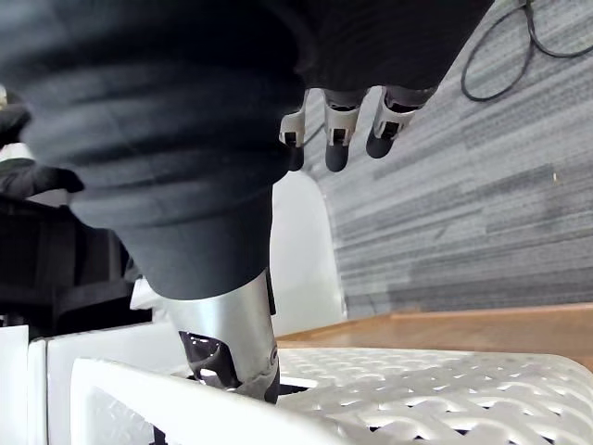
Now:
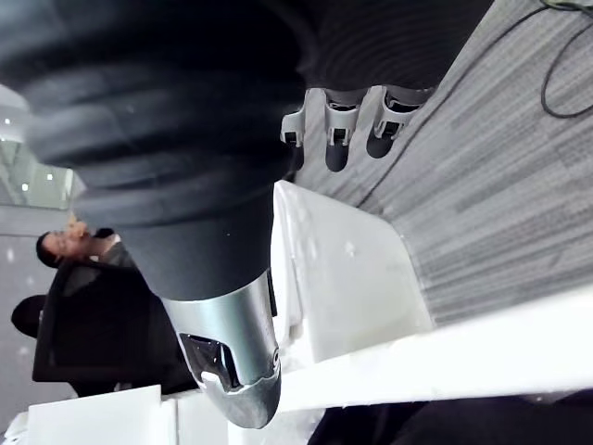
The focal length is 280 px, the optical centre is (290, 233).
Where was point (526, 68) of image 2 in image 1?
hidden
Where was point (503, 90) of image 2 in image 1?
hidden
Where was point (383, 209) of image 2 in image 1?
[312, 167]
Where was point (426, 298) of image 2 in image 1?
[337, 257]
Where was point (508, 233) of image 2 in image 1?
[410, 204]
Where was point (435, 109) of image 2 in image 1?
hidden
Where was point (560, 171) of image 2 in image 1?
[461, 152]
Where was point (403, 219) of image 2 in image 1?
[328, 179]
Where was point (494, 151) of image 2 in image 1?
[413, 125]
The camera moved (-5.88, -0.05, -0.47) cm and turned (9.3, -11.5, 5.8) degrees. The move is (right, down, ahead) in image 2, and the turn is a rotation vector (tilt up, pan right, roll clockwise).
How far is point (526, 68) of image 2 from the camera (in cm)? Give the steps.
Same point in image 1: hidden, so can't triangulate
Depth by eye ≈ 55.3 cm
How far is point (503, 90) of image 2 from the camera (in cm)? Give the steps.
Same point in image 1: hidden, so can't triangulate
Depth by eye ≈ 58.8 cm
